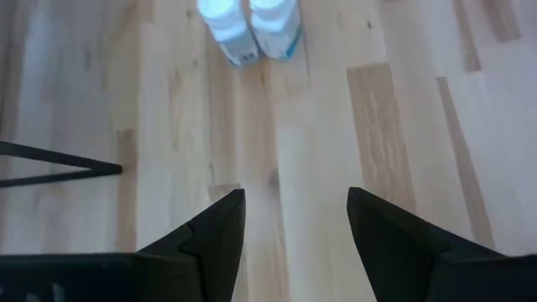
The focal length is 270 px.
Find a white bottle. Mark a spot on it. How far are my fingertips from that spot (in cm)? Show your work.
Where the fingertips would meet: pixel (296, 201), depth: about 11.0 cm
White bottle: pixel (221, 12), depth: about 25.3 cm
Forward = object depth - fingertip depth = 25.3 - 11.0 = 14.3 cm
Right of the fingertips: about -5.7 cm
Down from the fingertips: about -15.2 cm
Distance = sqrt(forward^2 + right^2 + down^2) = sqrt(14.3^2 + (-5.7)^2 + (-15.2)^2) = 21.6 cm
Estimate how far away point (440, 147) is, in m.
0.27
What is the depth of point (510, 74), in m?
0.27
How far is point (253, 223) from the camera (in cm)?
29.2
